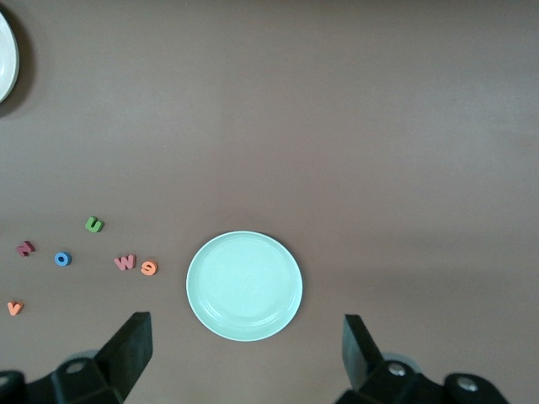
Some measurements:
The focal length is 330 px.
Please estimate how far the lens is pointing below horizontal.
Approx. 82 deg.
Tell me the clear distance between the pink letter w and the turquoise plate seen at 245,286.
Approx. 10 cm.
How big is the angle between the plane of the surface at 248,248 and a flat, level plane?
Approx. 5 deg.
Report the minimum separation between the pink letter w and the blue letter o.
Approx. 8 cm.
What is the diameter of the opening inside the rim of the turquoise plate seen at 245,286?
Approx. 19 cm.
